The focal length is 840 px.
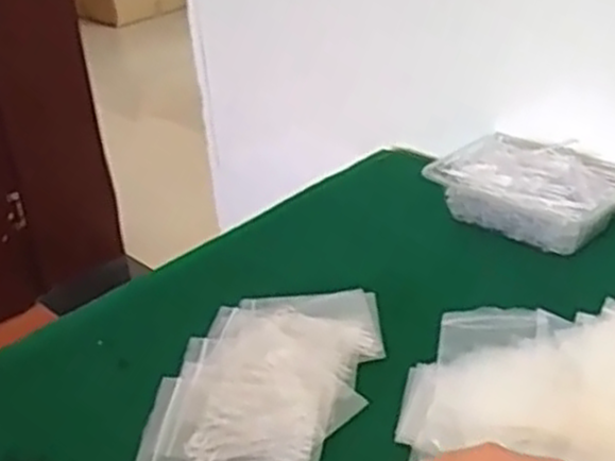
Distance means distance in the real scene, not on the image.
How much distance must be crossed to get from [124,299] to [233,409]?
197 mm

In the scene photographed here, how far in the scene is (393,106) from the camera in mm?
1050

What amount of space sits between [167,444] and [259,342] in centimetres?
11.3

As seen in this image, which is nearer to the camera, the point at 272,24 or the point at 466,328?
the point at 466,328

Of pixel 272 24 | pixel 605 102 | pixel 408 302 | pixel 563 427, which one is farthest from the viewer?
pixel 272 24

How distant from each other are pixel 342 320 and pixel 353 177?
28.3cm

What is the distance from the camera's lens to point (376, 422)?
0.596 m

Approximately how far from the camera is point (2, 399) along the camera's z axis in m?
0.665

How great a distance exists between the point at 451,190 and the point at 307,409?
1.023ft

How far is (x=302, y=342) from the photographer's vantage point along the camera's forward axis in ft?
2.143

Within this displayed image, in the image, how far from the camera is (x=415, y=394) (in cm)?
61.3

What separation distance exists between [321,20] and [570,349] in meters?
0.580

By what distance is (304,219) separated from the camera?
858 millimetres

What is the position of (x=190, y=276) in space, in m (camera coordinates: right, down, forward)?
(-0.109, 0.043, 0.780)

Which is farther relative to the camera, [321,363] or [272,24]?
[272,24]

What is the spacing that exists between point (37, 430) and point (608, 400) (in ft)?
1.439

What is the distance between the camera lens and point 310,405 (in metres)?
0.596

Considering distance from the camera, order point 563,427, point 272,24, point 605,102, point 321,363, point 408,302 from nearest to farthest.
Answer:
point 563,427
point 321,363
point 408,302
point 605,102
point 272,24

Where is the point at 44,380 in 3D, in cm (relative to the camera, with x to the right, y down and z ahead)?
(-21.9, 12.5, 68.7)

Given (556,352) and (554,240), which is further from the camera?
(554,240)

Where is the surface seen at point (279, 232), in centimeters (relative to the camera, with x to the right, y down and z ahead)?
(-2.8, 0.2, 83.8)

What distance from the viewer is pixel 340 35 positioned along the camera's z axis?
1.041 meters

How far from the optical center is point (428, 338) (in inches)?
26.53
